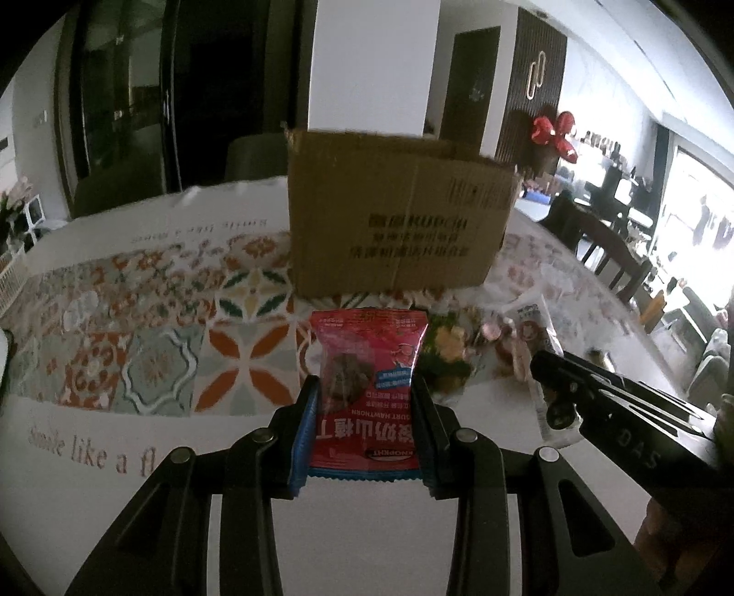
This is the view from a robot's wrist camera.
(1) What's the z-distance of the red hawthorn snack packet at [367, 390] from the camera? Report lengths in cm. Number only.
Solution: 10.7
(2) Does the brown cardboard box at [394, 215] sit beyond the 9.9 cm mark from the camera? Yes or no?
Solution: Yes
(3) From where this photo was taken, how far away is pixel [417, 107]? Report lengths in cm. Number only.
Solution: 115.3
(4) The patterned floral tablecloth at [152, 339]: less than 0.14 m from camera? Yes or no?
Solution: No
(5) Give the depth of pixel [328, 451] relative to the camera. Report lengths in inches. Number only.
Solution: 3.8
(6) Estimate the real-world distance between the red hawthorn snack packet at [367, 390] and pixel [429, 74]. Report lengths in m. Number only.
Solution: 1.569
